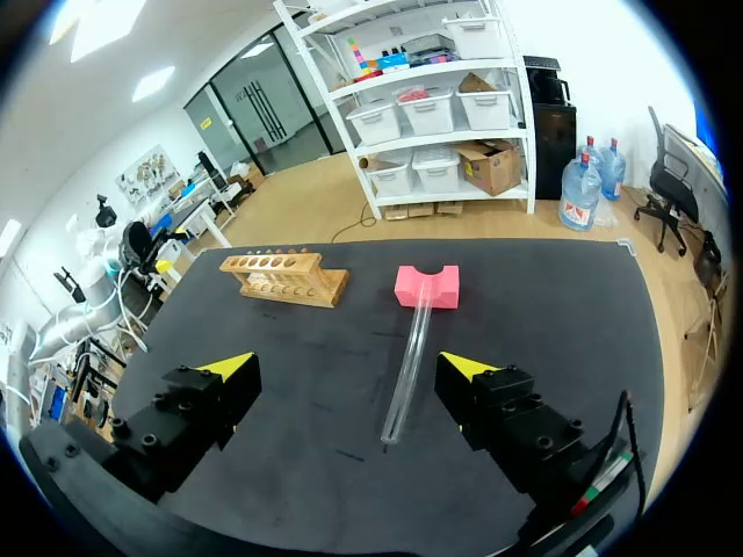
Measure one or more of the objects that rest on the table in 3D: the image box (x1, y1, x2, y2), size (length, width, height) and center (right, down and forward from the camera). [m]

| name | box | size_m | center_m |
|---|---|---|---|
| pink foam block | [395, 266, 460, 309] | [0.079, 0.039, 0.041] | [0.075, 0.015, 0.318] |

